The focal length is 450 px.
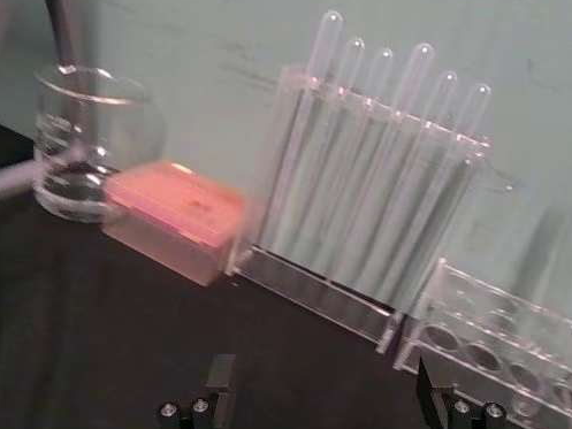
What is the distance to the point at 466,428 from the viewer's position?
12.7cm

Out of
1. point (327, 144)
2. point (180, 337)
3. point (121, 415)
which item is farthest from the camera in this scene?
point (327, 144)

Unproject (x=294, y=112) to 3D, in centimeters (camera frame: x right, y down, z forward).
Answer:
(0.8, -9.2, 40.9)

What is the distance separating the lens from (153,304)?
13.88 inches

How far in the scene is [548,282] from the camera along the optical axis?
1.217ft

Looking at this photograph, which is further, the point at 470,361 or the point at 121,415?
the point at 470,361

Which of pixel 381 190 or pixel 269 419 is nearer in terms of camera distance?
pixel 269 419

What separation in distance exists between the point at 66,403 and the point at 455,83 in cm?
34.4

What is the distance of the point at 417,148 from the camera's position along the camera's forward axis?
37.3 cm

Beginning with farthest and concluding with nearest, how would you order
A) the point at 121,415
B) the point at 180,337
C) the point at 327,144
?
1. the point at 327,144
2. the point at 180,337
3. the point at 121,415

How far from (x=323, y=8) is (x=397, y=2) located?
6.0 cm

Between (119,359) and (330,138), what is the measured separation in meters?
0.24

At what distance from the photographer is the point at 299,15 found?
14.94 inches

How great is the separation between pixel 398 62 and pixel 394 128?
52mm

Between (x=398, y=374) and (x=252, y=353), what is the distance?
0.12m

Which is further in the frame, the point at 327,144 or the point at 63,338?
the point at 327,144

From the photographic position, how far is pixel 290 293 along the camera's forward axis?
1.338 ft

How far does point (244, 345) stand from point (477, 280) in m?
0.21

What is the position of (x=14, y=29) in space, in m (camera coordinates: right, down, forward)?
(-0.290, -0.198, 0.498)

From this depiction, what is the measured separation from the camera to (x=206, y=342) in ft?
1.09

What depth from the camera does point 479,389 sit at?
0.35m

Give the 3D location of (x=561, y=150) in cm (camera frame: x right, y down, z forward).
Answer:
(21.0, -4.9, 33.6)

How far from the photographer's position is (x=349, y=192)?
1.356 ft
